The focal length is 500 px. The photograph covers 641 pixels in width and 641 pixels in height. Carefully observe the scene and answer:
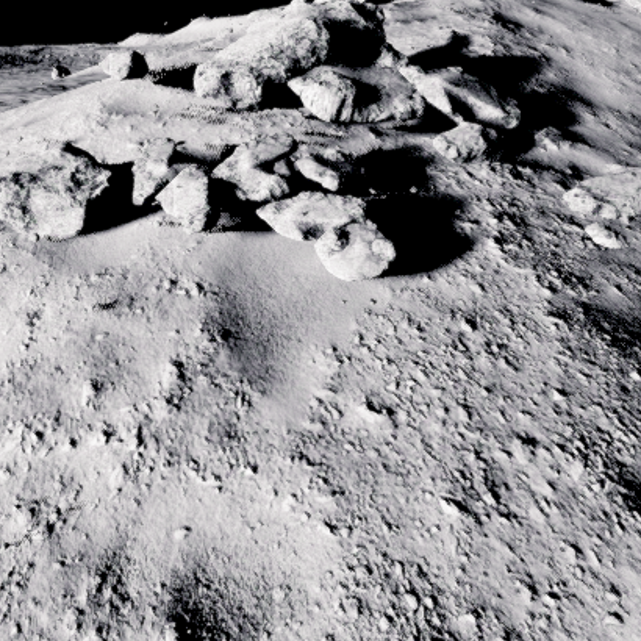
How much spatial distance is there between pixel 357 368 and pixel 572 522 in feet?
4.12

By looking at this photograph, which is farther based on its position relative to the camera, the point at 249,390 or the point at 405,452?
the point at 249,390

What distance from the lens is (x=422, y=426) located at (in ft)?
8.32

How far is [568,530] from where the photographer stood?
2157 millimetres

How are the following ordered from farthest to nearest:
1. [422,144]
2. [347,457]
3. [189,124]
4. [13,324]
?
1. [189,124]
2. [422,144]
3. [13,324]
4. [347,457]

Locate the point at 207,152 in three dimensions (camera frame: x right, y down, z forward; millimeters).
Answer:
(-1027, -1560, 4586)

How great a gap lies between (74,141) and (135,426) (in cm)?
350

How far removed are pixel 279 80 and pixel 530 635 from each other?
13.6 feet

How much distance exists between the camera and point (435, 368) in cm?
279

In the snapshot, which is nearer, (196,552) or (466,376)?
(196,552)

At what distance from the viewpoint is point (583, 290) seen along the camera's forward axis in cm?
320

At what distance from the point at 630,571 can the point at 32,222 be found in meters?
4.10

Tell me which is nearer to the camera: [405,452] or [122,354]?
[405,452]

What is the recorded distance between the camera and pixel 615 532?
214cm

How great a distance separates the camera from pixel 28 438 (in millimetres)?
2702

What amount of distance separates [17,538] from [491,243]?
3.18m

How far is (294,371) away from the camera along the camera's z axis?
2804mm

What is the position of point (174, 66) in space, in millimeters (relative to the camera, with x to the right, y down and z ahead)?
(-1815, -3201, 6188)

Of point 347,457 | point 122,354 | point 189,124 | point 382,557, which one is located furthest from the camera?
point 189,124

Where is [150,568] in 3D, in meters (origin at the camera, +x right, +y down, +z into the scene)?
(-0.67, 0.98, 2.21)

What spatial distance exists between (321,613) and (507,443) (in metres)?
1.13

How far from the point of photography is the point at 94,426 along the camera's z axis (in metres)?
2.70

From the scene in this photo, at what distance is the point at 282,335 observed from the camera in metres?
2.99
